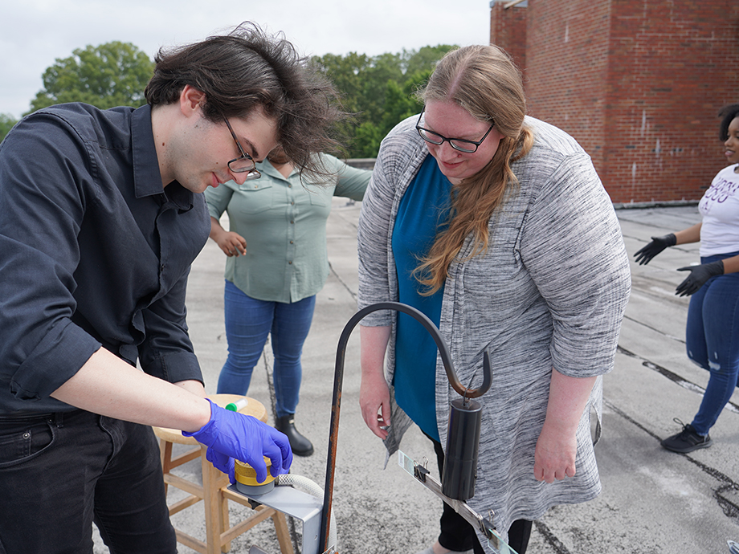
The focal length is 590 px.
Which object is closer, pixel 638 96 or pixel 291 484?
pixel 291 484

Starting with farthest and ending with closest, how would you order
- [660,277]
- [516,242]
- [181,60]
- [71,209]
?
[660,277]
[516,242]
[181,60]
[71,209]

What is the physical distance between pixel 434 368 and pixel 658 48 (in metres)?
12.4

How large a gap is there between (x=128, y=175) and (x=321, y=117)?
0.46 metres

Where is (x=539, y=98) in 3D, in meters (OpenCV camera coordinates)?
(4.06, -4.29, 14.31)

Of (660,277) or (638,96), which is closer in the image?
(660,277)

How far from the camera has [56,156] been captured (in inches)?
40.4

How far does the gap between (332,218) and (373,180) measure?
32.8 feet

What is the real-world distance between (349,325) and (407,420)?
3.45 feet

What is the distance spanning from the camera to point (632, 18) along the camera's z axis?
1157 cm

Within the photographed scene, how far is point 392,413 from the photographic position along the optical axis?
200 centimetres

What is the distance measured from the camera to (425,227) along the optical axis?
5.48 feet

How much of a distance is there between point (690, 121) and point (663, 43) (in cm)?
169

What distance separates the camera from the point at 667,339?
5.12 meters

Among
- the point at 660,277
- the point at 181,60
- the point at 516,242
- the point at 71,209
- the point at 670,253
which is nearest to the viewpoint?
the point at 71,209

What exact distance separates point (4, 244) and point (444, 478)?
0.83m

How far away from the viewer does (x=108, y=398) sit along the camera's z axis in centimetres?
99

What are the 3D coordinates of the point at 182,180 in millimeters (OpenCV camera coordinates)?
(-421, -218, 1295)

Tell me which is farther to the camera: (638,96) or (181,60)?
(638,96)

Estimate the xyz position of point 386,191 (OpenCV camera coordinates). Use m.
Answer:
(0.05, -0.26, 1.77)

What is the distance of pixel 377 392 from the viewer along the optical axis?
194 centimetres

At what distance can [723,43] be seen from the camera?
12139mm

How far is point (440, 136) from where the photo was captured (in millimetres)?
1512
